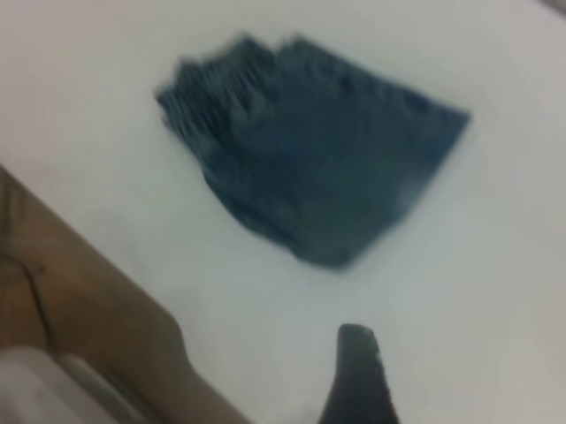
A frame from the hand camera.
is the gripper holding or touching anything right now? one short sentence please no, the gripper isn't holding or touching anything.
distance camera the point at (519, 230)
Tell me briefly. The point at (519, 230) sits about 55.7 cm away.
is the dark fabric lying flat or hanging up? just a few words lying flat
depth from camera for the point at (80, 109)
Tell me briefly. Approximately 61.1 cm.
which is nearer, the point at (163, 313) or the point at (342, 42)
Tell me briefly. The point at (163, 313) is closest.
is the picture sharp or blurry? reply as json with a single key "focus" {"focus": "blurry"}
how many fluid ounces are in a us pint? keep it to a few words 16 fluid ounces
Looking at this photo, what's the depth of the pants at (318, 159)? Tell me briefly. Roughly 57.6 cm from the viewpoint.
